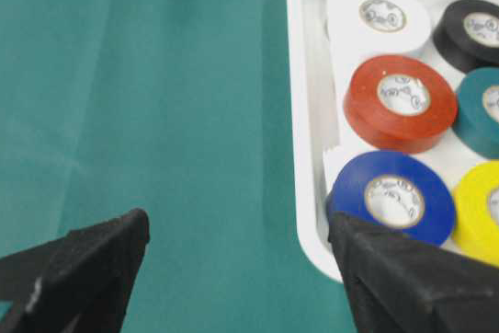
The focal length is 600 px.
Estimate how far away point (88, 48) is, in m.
0.414
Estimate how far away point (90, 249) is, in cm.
11.6
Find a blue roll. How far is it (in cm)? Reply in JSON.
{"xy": [391, 198], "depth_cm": 36.7}
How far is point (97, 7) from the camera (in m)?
0.435
